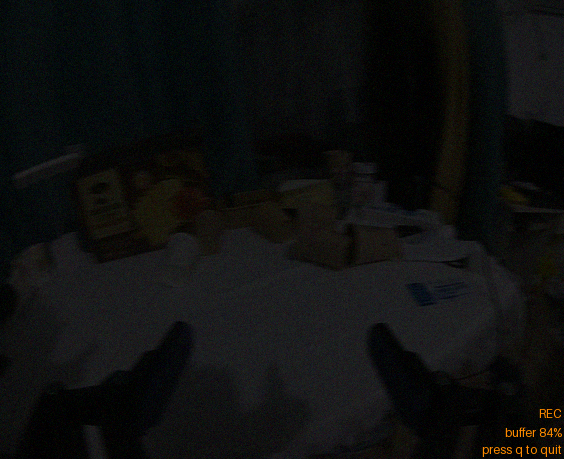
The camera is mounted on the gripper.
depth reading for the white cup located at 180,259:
41.5 cm
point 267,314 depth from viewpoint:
34.9 cm
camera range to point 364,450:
47.6 cm
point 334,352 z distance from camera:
27.6 cm
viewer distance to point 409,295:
34.7 cm
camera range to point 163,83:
54.4 cm
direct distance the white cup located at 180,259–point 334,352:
29.0 cm
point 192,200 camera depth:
55.7 cm
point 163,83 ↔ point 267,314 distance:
61.5 cm
